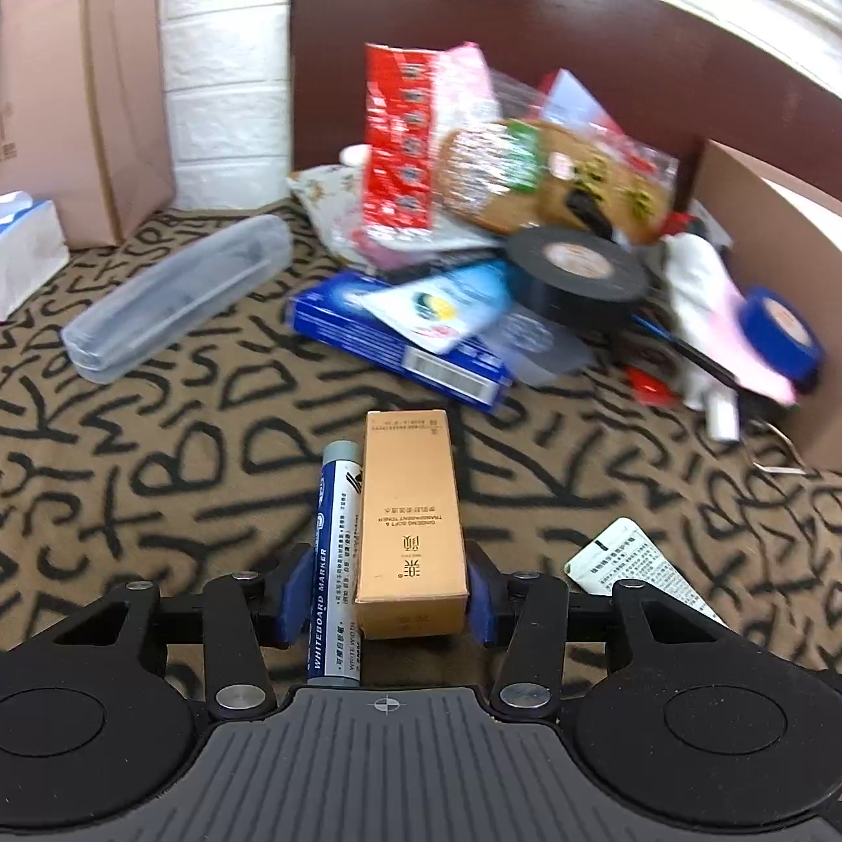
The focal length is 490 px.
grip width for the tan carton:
3 cm.
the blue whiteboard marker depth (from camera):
13 cm.
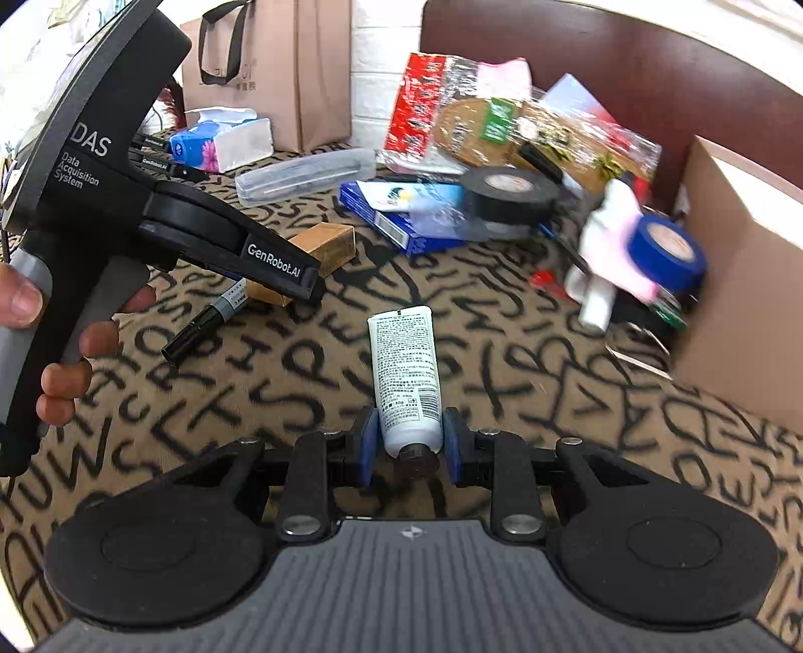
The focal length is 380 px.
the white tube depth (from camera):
14 cm.
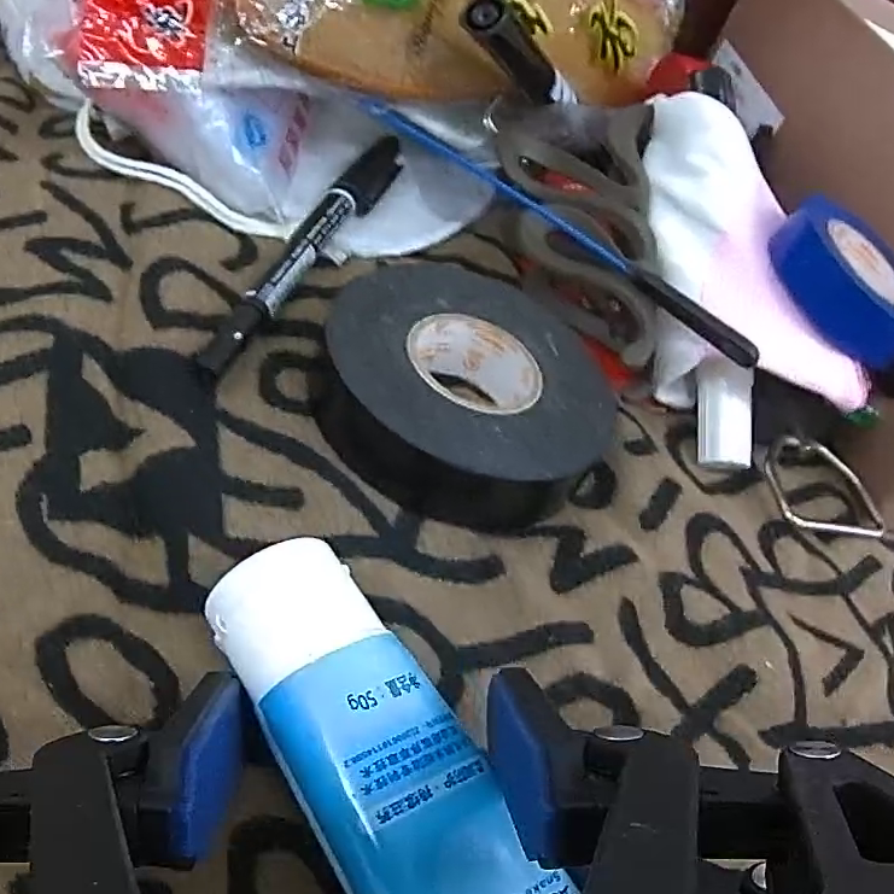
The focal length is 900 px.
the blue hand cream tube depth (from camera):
13 cm.
